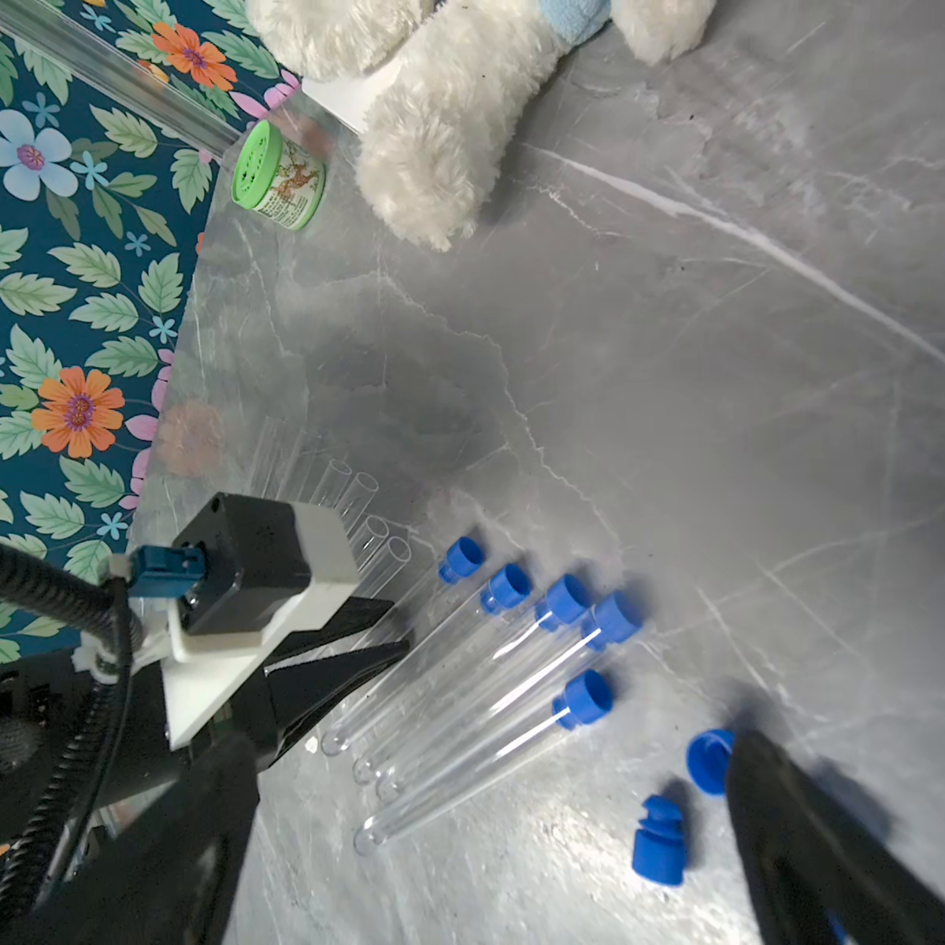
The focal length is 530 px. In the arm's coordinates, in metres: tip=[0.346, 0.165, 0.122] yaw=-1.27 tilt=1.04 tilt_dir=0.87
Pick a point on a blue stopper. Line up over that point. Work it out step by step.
Blue stopper: pixel (659, 857)
Spot straight below the gripper: (712, 723)
Error right in the picture ≈ -0.016 m
Error up in the picture ≈ -0.036 m
Picture right, in the arm's axes = (cos(yaw), sin(yaw)) = (cos(-1.27), sin(-1.27)) = (0.296, -0.955)
Picture up, in the arm's axes = (-sin(yaw), cos(yaw)) = (0.955, 0.296)
Move = error right × picture right + error up × picture up = -0.016 × (0.296, -0.955) + (-0.036) × (0.955, 0.296) = (-0.039, 0.005) m
Goal = tip + move = (0.346, 0.165) + (-0.039, 0.005) = (0.307, 0.170) m
Distance to move = √((-0.039)² + 0.005²) = 0.039 m
Already lined up (within 0.02 m)? 0.039 ≥ 0.02, so no
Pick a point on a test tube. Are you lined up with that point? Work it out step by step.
Test tube: pixel (549, 717)
Spot straight below the gripper: (712, 723)
Error right in the picture ≈ -0.063 m
Error up in the picture ≈ -0.001 m
Picture right, in the arm's axes = (cos(yaw), sin(yaw)) = (cos(-1.27), sin(-1.27)) = (0.296, -0.955)
Picture up, in the arm's axes = (-sin(yaw), cos(yaw)) = (0.955, 0.296)
Move = error right × picture right + error up × picture up = -0.063 × (0.296, -0.955) + (-0.001) × (0.955, 0.296) = (-0.020, 0.060) m
Goal = tip + move = (0.346, 0.165) + (-0.020, 0.060) = (0.326, 0.225) m
Distance to move = √((-0.020)² + 0.060²) = 0.063 m
Lined up (within 0.02 m)? 0.063 ≥ 0.02, so no
